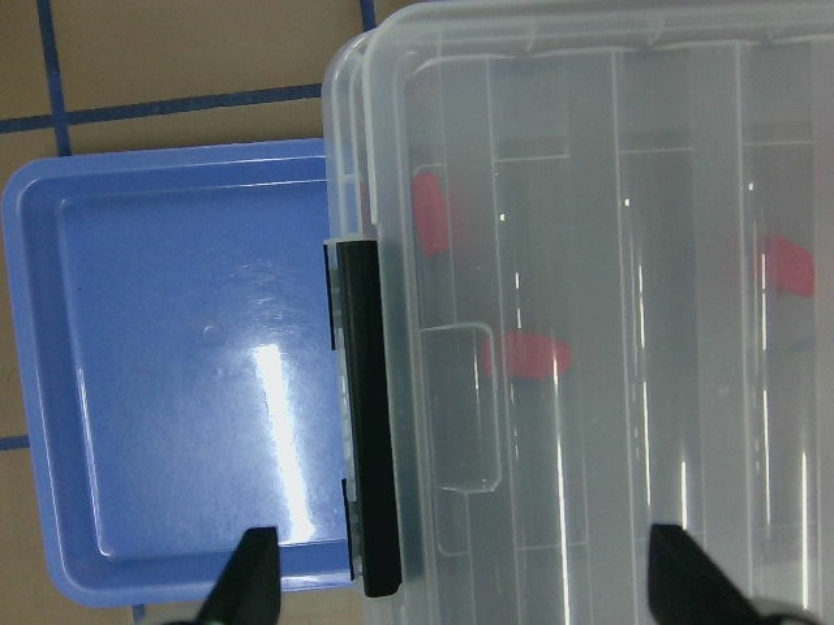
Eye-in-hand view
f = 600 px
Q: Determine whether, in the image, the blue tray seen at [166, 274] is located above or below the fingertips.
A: The blue tray seen at [166, 274] appears above the fingertips in the image.
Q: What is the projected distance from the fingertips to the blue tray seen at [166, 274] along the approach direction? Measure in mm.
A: The blue tray seen at [166, 274]: 307 mm.
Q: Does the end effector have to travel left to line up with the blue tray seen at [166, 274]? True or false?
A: True
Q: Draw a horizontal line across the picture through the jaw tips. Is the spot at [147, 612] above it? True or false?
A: False.
